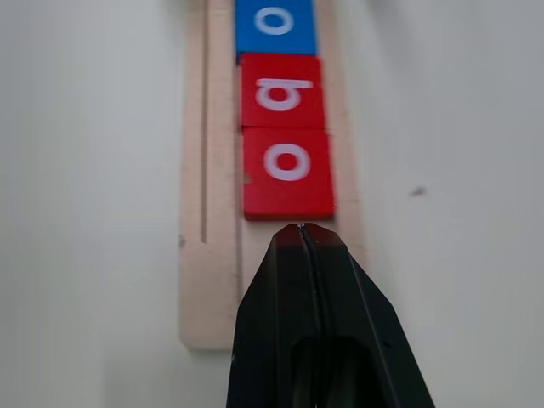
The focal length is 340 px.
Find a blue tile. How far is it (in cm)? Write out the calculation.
Position in the image: (270, 25)
Edge pixels: (235, 27), (314, 27)
Span in pixels = 314 - 235 = 79 px
Real span ≈ 2.8 cm
Distance from the camera = focal length * real span / span in pixels = 340 * 2.8 / 79 = 12.1 cm
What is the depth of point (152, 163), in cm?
11.0
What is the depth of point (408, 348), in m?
0.062
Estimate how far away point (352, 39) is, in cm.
13.0
